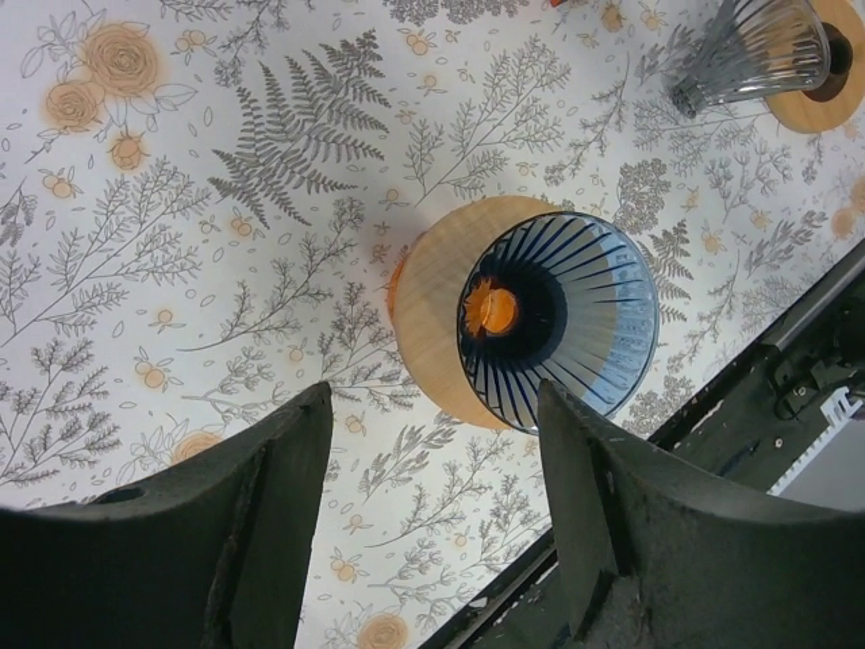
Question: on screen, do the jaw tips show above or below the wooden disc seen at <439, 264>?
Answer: The jaw tips appear below the wooden disc seen at <439, 264> in the frame.

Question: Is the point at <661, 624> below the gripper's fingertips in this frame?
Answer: Yes.

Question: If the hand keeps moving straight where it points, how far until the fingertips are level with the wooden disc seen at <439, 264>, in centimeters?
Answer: Around 10.7 cm forward.

